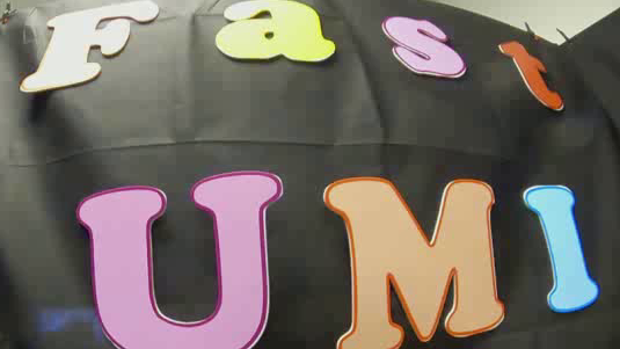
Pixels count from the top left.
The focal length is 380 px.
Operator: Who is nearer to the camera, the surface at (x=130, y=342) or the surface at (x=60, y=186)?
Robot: the surface at (x=130, y=342)
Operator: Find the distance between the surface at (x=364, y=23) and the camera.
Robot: 79.9 centimetres
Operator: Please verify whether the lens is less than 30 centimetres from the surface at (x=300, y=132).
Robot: no
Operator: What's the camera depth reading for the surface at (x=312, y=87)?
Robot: 69.1 centimetres
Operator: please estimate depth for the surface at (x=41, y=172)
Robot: 52.2 centimetres
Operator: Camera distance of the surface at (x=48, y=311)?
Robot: 42.8 centimetres
